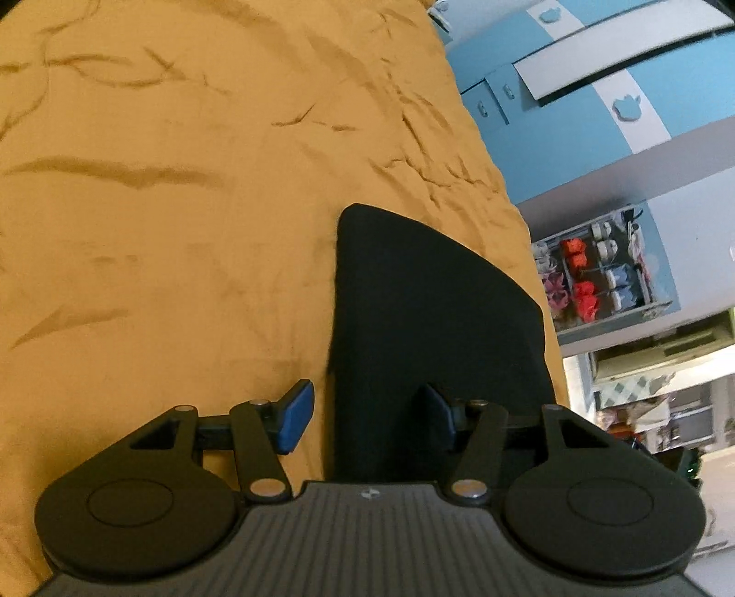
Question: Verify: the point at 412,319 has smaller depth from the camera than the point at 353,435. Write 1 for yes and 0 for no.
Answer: 0

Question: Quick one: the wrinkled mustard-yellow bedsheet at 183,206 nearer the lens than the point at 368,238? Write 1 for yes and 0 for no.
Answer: 1

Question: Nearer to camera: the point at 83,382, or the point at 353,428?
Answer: the point at 83,382

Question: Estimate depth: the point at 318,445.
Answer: 13.5 centimeters

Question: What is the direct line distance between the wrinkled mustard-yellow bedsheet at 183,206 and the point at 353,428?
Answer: 11.9 centimeters

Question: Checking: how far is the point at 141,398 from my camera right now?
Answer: 9.6 centimeters

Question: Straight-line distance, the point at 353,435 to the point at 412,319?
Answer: 6.9 centimeters

